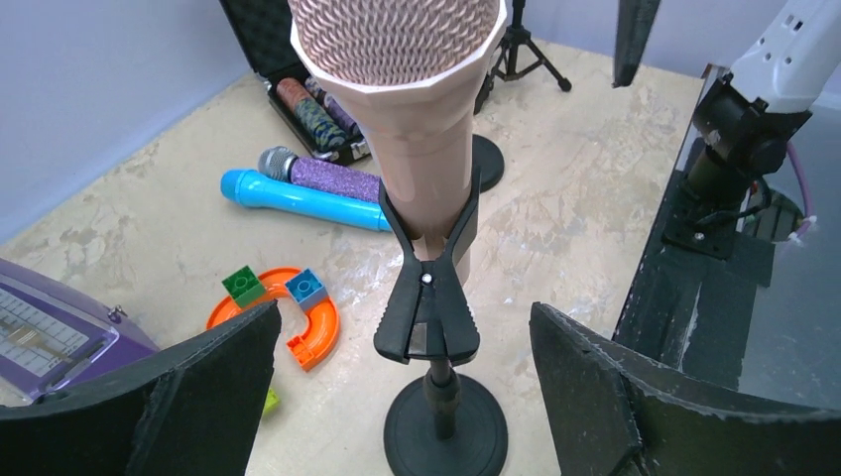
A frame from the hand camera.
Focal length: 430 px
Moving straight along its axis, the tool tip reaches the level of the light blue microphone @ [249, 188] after 12.6 inches.
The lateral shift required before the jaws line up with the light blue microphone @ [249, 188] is 8.3 inches to the left.
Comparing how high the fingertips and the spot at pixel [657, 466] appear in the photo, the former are higher.
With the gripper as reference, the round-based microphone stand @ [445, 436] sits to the right.
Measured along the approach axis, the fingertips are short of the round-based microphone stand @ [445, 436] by 1.4 inches.
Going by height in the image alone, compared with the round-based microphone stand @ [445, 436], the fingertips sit higher.
